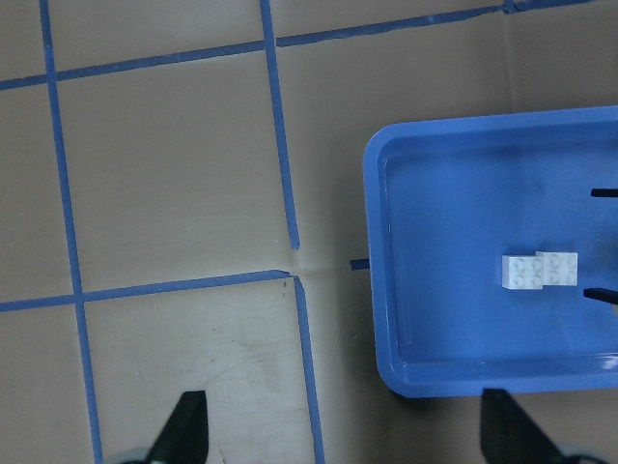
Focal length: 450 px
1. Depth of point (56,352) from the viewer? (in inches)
Close to 19.3 in.
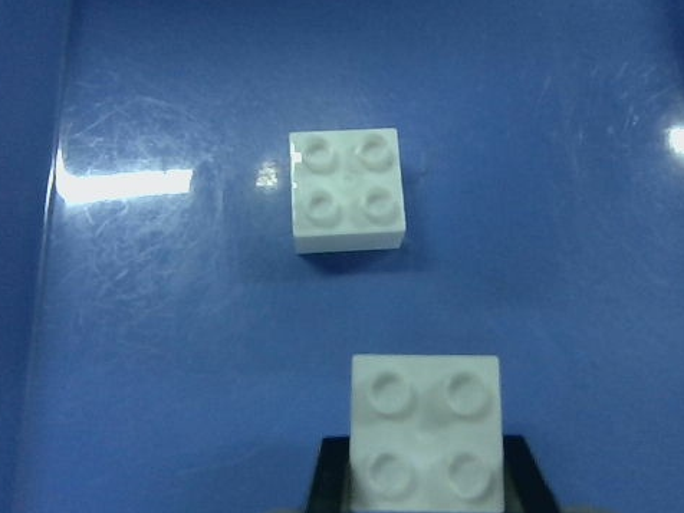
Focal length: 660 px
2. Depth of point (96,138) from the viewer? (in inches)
Close to 8.4 in.
